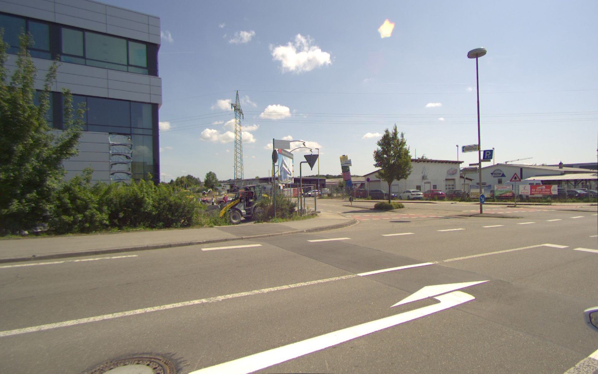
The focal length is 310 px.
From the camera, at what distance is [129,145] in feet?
73.2

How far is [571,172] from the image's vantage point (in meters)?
51.3

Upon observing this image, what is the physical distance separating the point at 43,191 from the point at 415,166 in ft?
154

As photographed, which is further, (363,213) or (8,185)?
(363,213)

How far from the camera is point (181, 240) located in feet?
25.2

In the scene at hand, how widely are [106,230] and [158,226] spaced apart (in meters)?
1.45

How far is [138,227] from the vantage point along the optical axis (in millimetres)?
9502

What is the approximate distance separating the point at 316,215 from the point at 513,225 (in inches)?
361

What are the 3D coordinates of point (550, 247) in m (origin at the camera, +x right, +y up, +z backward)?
(6.38, -1.43, -7.86)

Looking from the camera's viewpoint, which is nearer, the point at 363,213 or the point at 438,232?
the point at 438,232

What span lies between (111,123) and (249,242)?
1914 cm

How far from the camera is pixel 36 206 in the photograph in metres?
8.42

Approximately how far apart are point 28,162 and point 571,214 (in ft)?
81.9

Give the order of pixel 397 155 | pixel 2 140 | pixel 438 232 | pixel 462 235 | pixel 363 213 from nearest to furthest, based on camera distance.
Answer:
pixel 2 140 → pixel 462 235 → pixel 438 232 → pixel 363 213 → pixel 397 155

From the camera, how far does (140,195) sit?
996cm

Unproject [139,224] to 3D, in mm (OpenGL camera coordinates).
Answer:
(-5133, -1070, -9741)

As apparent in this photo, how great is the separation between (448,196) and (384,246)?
1270 inches

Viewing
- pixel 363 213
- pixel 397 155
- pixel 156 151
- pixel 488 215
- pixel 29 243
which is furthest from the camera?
pixel 397 155

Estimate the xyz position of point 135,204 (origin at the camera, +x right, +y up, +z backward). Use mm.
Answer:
(-5388, -469, -9976)

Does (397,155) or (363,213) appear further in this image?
(397,155)

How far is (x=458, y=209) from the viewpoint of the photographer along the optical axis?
74.1 feet

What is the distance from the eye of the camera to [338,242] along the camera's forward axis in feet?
26.9

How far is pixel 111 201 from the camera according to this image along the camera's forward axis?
31.3 ft
